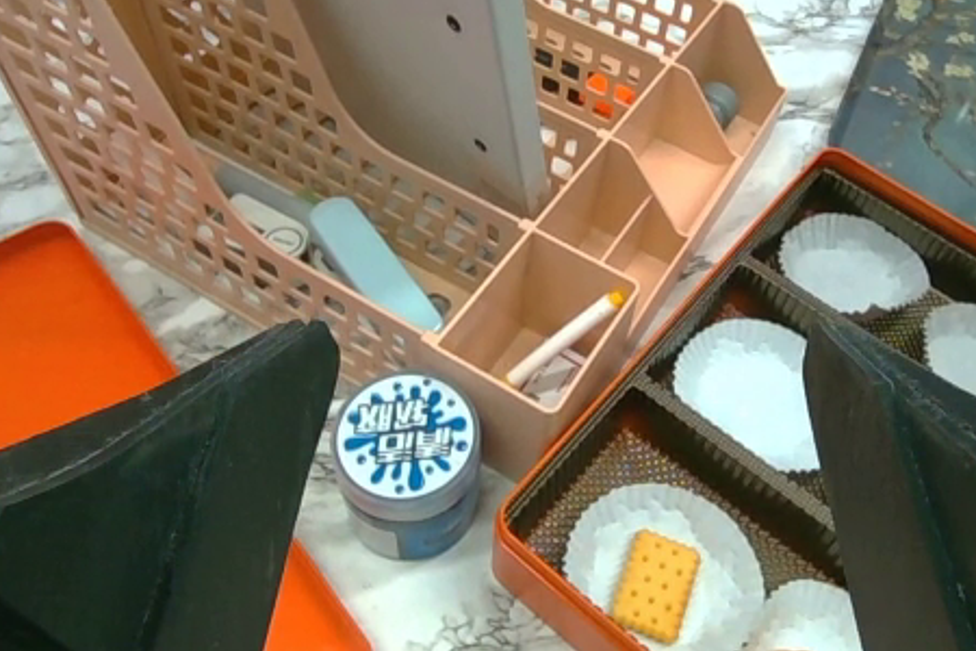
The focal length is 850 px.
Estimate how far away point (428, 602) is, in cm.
39.0
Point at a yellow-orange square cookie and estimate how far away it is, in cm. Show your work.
Location: (662, 567)
Opposite edges: (623, 576), (689, 598)
Span in pixels = √((689 − 623)² + (598 − 576)²) = 70 px
Actual span ≈ 3.2 cm
Distance from the camera = focal length × actual span / span in pixels = 850 × 3.2 / 70 = 38.9 cm
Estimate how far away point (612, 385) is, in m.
0.41
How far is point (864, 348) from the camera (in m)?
0.12
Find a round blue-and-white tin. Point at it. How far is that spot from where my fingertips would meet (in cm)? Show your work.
Where the fingertips would meet: pixel (565, 344), depth ≈ 14.9 cm
Round blue-and-white tin: pixel (406, 443), depth ≈ 36.9 cm
Forward = object depth − fingertip depth = 36.9 − 14.9 = 22.0 cm
Right of the fingertips ≈ -7.9 cm
Down from the fingertips ≈ 7.1 cm
Distance = √(forward² + right² + down²) = √(22.0² + (-7.9)² + 7.1²) = 24.4 cm
